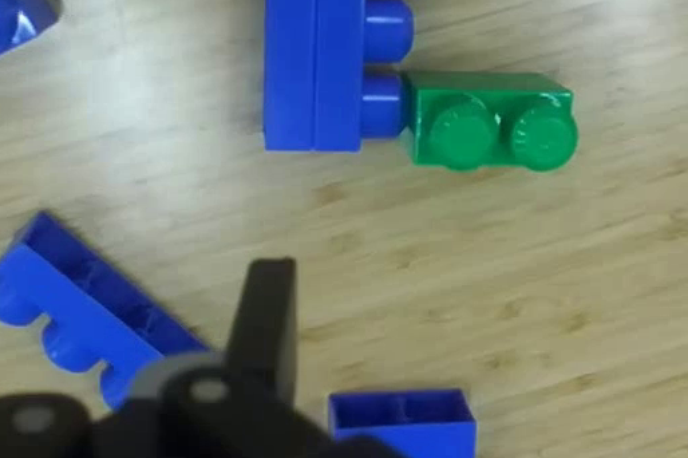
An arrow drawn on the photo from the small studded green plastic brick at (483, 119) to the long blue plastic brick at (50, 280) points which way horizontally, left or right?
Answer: left
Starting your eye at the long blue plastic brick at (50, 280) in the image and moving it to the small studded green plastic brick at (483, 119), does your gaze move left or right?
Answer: right
